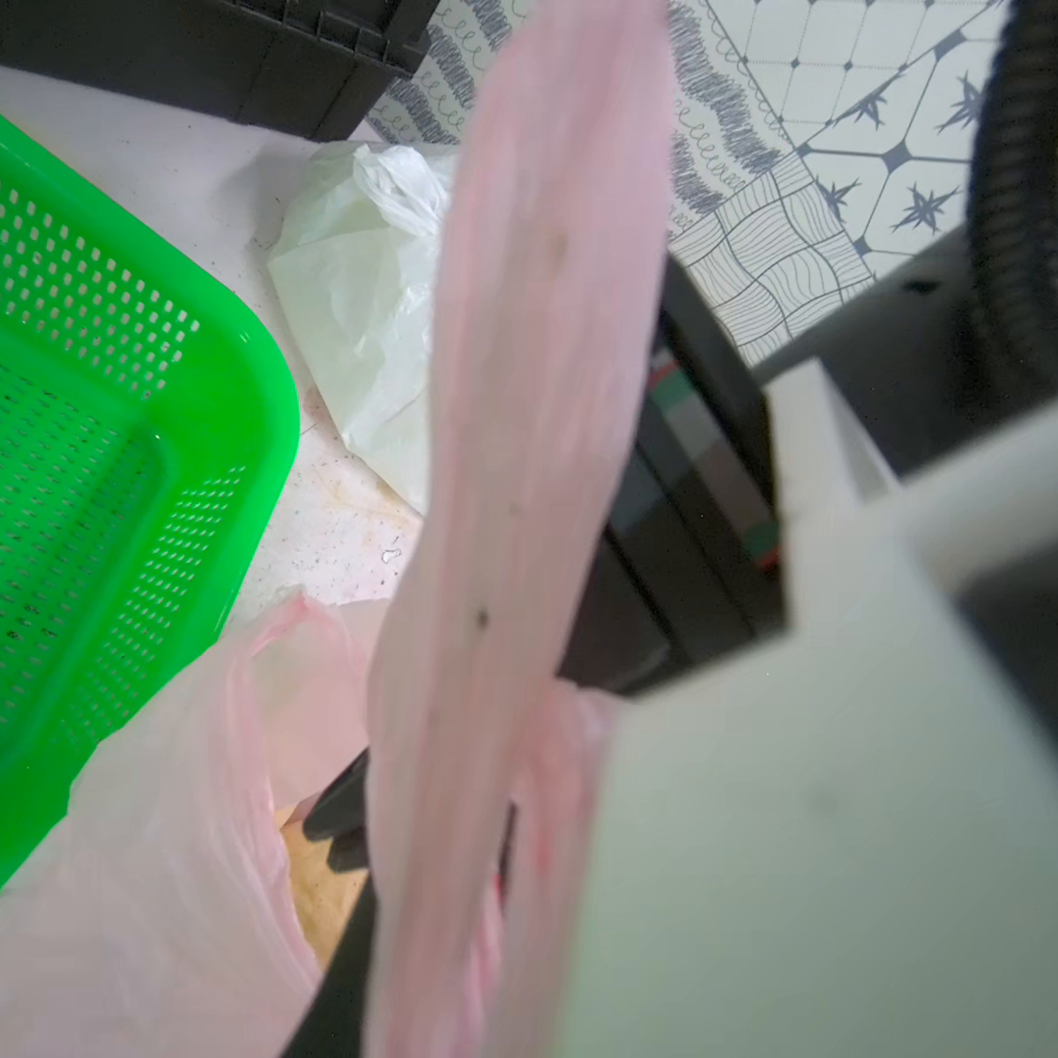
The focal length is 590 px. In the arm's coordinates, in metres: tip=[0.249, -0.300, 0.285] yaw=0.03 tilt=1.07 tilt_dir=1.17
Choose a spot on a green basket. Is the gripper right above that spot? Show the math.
Green basket: at (256, 366)
Where the gripper would land: (124, 834)
Gap right in the image ≈ 0.001 m
Gap up in the image ≈ 0.203 m
Image right, in the arm's axes = (cos(yaw), sin(yaw)) = (cos(0.03), sin(0.03)) = (1.000, 0.030)
Image up, in the arm's axes = (-sin(yaw), cos(yaw)) = (-0.030, 1.000)
Move = gap right × image right + gap up × image up = 0.001 × (1.000, 0.030) + 0.203 × (-0.030, 1.000) = (-0.005, 0.203) m
Target = tip + move = (0.249, -0.300) + (-0.005, 0.203) = (0.244, -0.097) m
Length of the move = √((-0.005)² + 0.203²) = 0.203 m
Lined up (within 0.02 m)? 0.203 ≥ 0.02, so no
